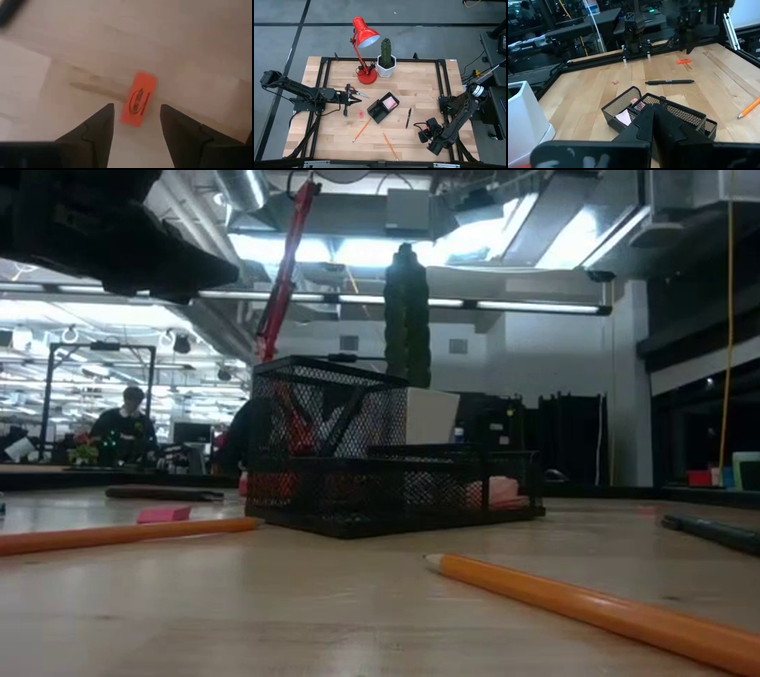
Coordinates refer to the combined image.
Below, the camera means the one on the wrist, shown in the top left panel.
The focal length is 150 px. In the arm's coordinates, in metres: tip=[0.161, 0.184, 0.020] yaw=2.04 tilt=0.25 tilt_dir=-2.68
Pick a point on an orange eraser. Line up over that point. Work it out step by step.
Orange eraser: pixel (138, 98)
Where the gripper would land: (135, 98)
Error right in the picture ≈ 0.002 m
Error up in the picture ≈ 0.000 m
Picture right, in the arm's axes = (cos(yaw), sin(yaw)) = (cos(2.04), sin(2.04)) = (-0.452, 0.892)
Picture up, in the arm's axes = (-sin(yaw), cos(yaw)) = (-0.892, -0.452)
Move = error right × picture right + error up × picture up = 0.002 × (-0.452, 0.892) + 0.000 × (-0.892, -0.452) = (-0.001, 0.002) m
Goal = tip + move = (0.161, 0.184) + (-0.001, 0.002) = (0.160, 0.186) m
Length of the move = √((-0.001)² + 0.002²) = 0.002 m
Lined up before the move (within 0.02 m)? 0.002 < 0.02, so yes
